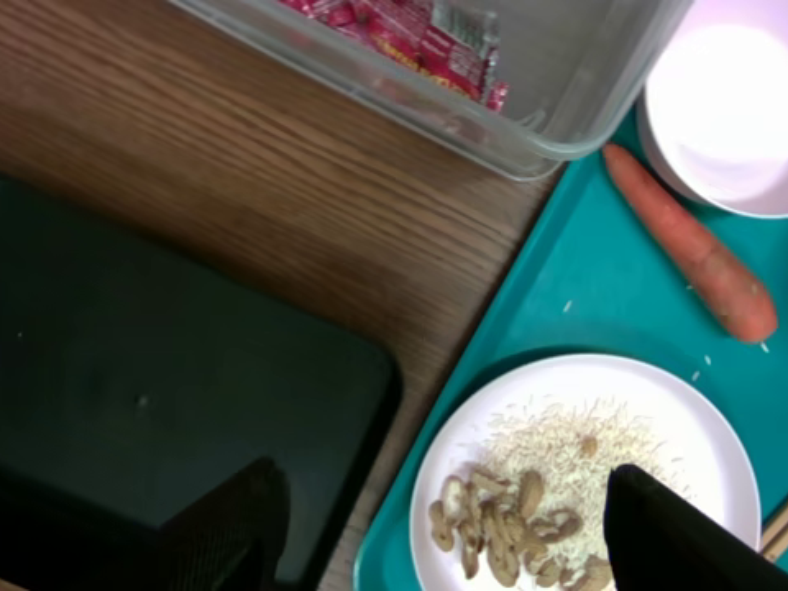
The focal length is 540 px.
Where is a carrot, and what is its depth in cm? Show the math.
Pixel: (731, 289)
Endpoints: (670, 257), (703, 227)
Span in pixels = √((703 − 670)² + (257 − 227)²) = 45 px
Real span ≈ 2.2 cm
Depth = focal length × real span ÷ span in pixels = 540 × 2.2 ÷ 45 = 26.4 cm
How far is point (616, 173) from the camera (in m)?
0.280
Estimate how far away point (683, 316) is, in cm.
29.4
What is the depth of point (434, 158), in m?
0.292
